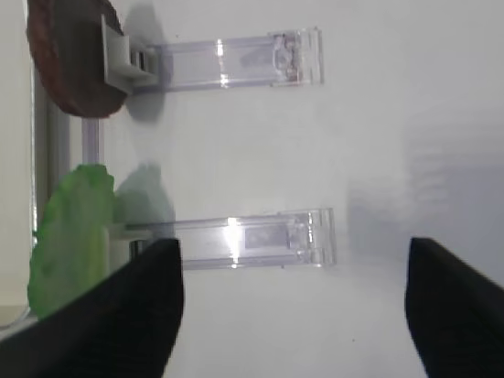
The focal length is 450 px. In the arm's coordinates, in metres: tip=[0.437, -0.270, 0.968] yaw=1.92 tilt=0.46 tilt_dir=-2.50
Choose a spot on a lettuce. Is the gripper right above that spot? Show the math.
Lettuce: at (74, 244)
Spot straight below the gripper: (331, 228)
Error right in the picture ≈ -0.137 m
Error up in the picture ≈ -0.005 m
Picture right, in the arm's axes = (cos(yaw), sin(yaw)) = (cos(1.92), sin(1.92)) = (-0.342, 0.940)
Picture up, in the arm's axes = (-sin(yaw), cos(yaw)) = (-0.940, -0.342)
Move = error right × picture right + error up × picture up = -0.137 × (-0.342, 0.940) + (-0.005) × (-0.940, -0.342) = (0.052, -0.127) m
Target = tip + move = (0.437, -0.270) + (0.052, -0.127) = (0.489, -0.397) m
Distance to move = √(0.052² + (-0.127)²) = 0.137 m
Lined up (within 0.02 m)? 0.137 ≥ 0.02, so no
